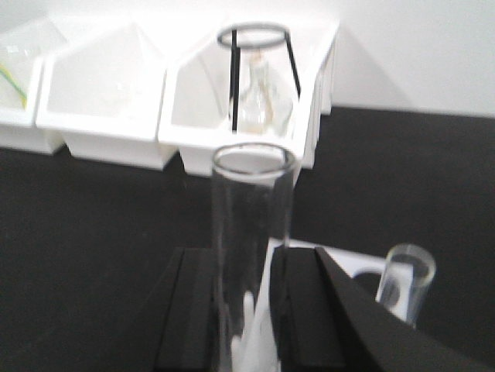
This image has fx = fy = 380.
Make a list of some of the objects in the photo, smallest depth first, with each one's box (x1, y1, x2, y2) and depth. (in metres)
1. white plastic bin: [158, 22, 338, 176]; 0.454 m
2. clear glass flask: [237, 50, 292, 136]; 0.456 m
3. white plastic bin: [36, 22, 174, 169]; 0.525 m
4. white plastic bin: [0, 19, 67, 153]; 0.579 m

